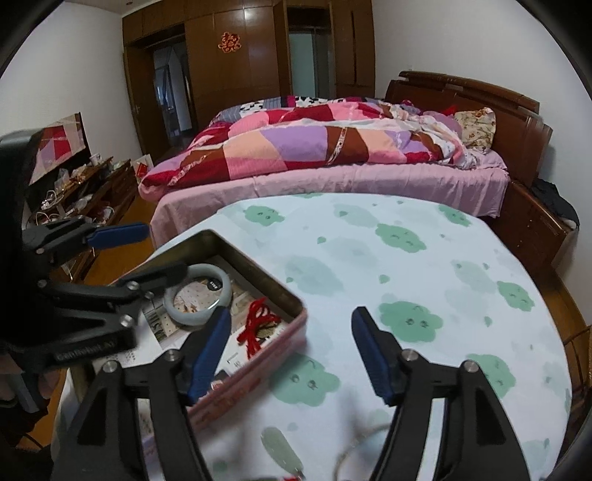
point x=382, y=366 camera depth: 0.07 m
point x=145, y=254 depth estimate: 1.30 m
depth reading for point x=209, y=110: 2.57 m
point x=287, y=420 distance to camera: 0.13 m
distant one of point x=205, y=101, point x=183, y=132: point x=183, y=132
